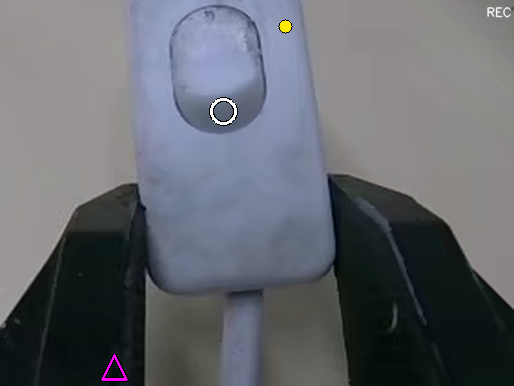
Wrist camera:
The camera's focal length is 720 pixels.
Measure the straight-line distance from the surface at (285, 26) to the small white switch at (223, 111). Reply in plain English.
The small white switch at (223, 111) lies at a distance from the surface at (285, 26) of about 1.5 centimeters.
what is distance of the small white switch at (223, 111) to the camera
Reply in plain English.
From the viewpoint of this photo, the small white switch at (223, 111) is 8.9 centimeters away.
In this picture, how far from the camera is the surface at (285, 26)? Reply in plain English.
From the lens, the surface at (285, 26) is about 9.4 centimeters away.
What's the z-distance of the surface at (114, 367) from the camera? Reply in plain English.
In this image, the depth of the surface at (114, 367) is roughly 6.6 centimeters.
